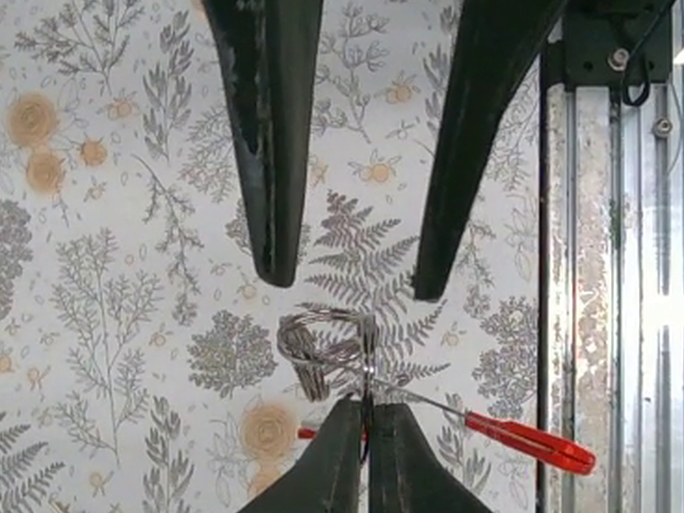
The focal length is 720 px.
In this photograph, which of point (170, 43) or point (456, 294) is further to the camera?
point (170, 43)

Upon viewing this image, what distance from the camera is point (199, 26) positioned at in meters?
0.54

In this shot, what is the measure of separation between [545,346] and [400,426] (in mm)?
373

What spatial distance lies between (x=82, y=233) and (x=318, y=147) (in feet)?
0.59

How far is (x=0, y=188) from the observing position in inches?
21.43

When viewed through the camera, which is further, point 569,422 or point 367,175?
point 367,175

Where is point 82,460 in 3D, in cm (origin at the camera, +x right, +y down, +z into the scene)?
(-18.1, 14.3, 50.3)

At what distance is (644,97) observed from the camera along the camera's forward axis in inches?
18.64

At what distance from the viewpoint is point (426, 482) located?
93mm

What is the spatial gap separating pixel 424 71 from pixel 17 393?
366 mm

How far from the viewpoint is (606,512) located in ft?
1.46

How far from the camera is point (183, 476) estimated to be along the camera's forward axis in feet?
1.61

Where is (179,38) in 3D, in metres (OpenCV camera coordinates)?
(-0.116, -0.156, 0.542)

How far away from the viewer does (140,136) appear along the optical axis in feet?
1.75

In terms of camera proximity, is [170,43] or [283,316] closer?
[283,316]

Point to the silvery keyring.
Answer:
(326, 355)

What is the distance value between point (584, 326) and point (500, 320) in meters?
0.06

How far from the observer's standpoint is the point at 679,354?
1.488ft
